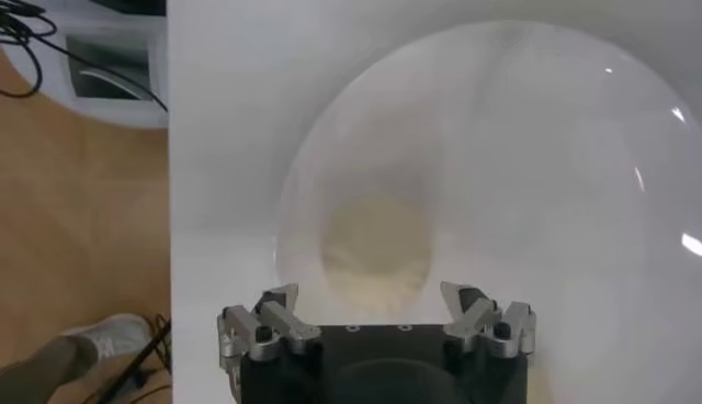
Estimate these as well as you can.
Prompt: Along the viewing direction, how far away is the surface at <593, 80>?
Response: I'd estimate 23.5 centimetres.

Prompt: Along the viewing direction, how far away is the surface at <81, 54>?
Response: I'd estimate 76.0 centimetres.

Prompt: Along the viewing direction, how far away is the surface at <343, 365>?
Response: I'd estimate 14.1 centimetres.

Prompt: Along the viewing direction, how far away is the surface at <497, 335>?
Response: I'd estimate 15.4 centimetres.

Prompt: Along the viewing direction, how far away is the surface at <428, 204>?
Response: I'd estimate 25.9 centimetres.

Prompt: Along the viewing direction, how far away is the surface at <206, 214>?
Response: I'd estimate 26.5 centimetres.

